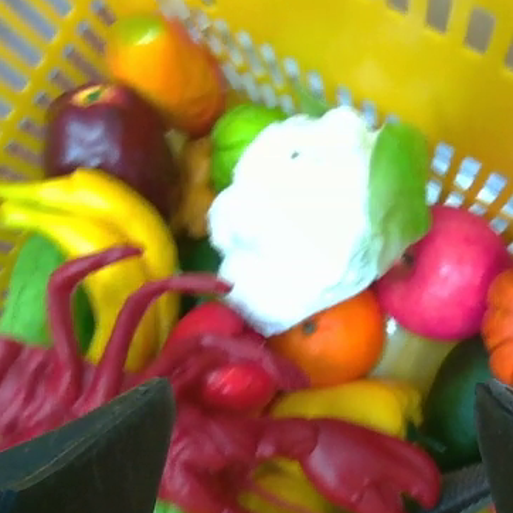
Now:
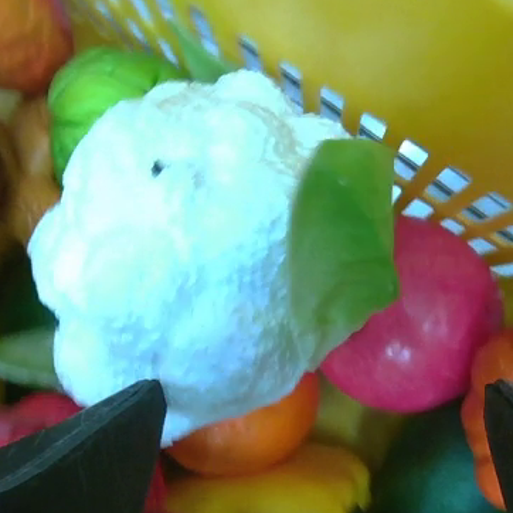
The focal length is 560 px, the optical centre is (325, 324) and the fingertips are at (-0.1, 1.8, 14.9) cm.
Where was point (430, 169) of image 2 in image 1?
[456, 160]
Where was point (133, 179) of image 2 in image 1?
[279, 163]
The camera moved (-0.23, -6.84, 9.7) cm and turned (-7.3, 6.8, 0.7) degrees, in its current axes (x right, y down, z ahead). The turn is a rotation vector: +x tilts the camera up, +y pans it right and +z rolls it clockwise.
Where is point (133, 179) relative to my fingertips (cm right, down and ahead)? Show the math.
In image 1: (279, 163)
Lens distortion: small
Corrected for the turn = (279, 163) rotated by (7.3, -6.8, -0.7) degrees = (205, 80)
Disparity in y = 80 − 179 = -99 px
Pixels from centre = 80 − 324 = -244 px
Depth = (focal length × move down − pixels from centre × move ahead) ÷ disparity = (560 × (-6.84) − (-244) × 9.7) ÷ (-99) = (-3830.4 − (-2366.8)) ÷ (-99) = -1463.6 ÷ (-99) = 14.8 cm
Right of the camera = (x − centre x) × depth ÷ focal length = (133 − 325) × 14.8 ÷ 560 = -5.1 cm
Down from the camera = (y − centre y) × depth ÷ focal length = (179 − 324) × 14.8 ÷ 560 = -3.8 cm
From the fingertips = (right, down, depth) − fingertips = (-5.1, -3.8, 14.8) − (-0.1, 1.8, 14.9) = (-5.0, -5.6, -0.1) cm
Would closing now pinch that exact spot? no
